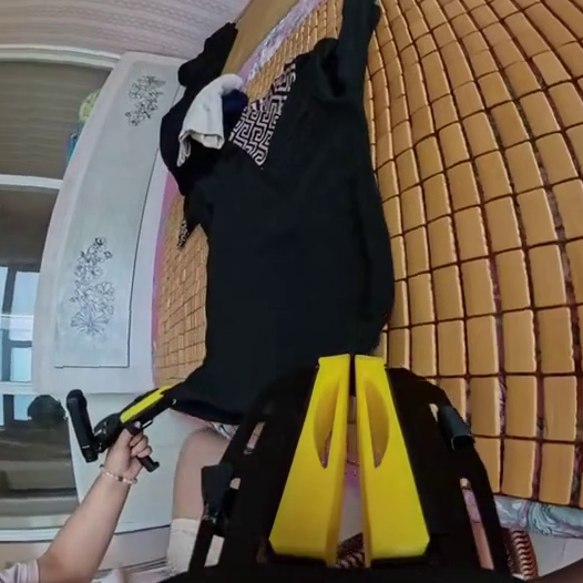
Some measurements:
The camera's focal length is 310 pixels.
The spot at 147,274 vs the spot at 323,149, which is nearer the lens? Tell me briefly.
The spot at 323,149, by the look of it.
The spot at 191,279 vs the spot at 119,376, which is nearer the lens? Tell me briefly.
The spot at 191,279, by the look of it.
The spot at 272,232 vs the spot at 101,399, which is nearer the lens? Tell me briefly.
The spot at 272,232, by the look of it.
From where this photo was taken, how far away is the spot at 390,524? Measure in millimeters. Tell me briefly.
Roughly 50 mm from the viewpoint.
From the spot at 323,149, how far is the spot at 101,399? Measure in millimeters. Answer in a sentence.
It's about 1434 mm.
Taking depth into account, what's the distance between the spot at 191,279 and the spot at 390,524? Measure in millimeters. Tell me briefly.
Looks like 812 mm.
